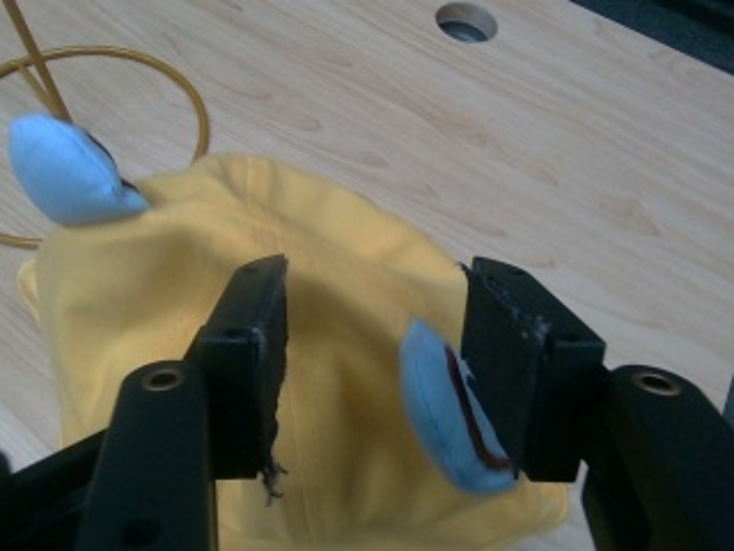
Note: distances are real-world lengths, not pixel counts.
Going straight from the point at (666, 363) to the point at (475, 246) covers 0.12 m.
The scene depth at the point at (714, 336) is 0.29 m.
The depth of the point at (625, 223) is 0.32 m.
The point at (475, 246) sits 0.30 m from the camera.
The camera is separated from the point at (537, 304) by 0.09 m.
